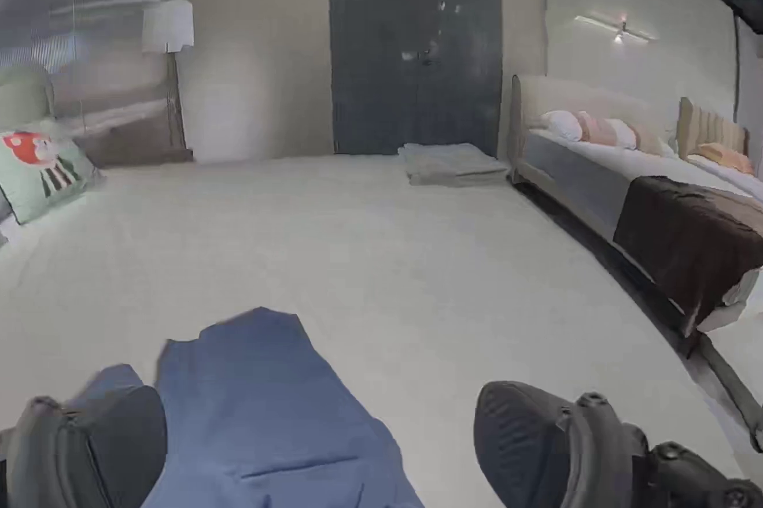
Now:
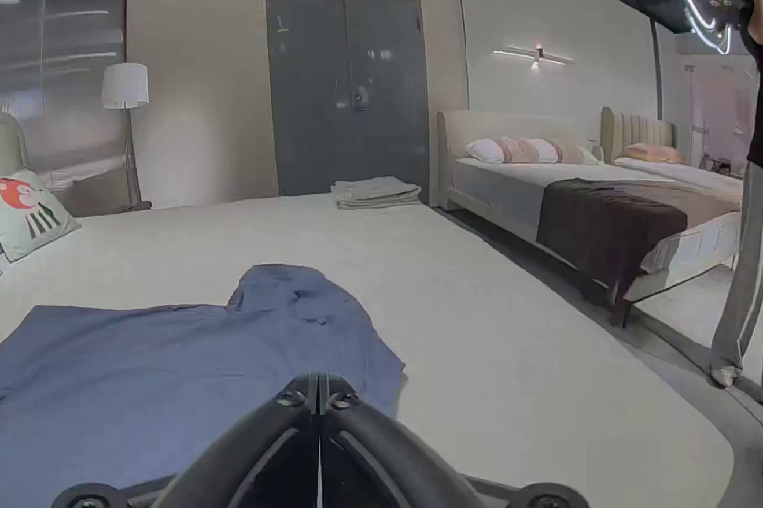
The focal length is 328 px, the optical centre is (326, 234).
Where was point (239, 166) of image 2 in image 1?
[291, 116]
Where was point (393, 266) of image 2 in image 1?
[493, 295]
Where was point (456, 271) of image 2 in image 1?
[573, 315]
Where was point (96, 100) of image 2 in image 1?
[137, 43]
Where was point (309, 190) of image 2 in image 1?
[369, 149]
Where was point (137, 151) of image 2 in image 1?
[182, 95]
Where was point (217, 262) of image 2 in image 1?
[252, 258]
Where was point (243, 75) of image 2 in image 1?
[300, 19]
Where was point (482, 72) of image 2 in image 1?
[562, 38]
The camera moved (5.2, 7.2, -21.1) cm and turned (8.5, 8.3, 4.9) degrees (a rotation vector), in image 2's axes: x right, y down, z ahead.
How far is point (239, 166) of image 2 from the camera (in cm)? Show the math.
Same point in image 1: (291, 116)
Lens distortion: small
With the camera's turn undone = (291, 116) rotated by (-8.5, -8.3, -4.9) degrees = (236, 171)
Shift in y = 171 − 166 = 5 px, too small to triangulate
Estimated depth ≈ 288.7 cm
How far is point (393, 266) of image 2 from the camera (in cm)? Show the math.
Same point in image 1: (493, 295)
Lens distortion: too large to triangulate
Estimated depth ≈ 65.8 cm
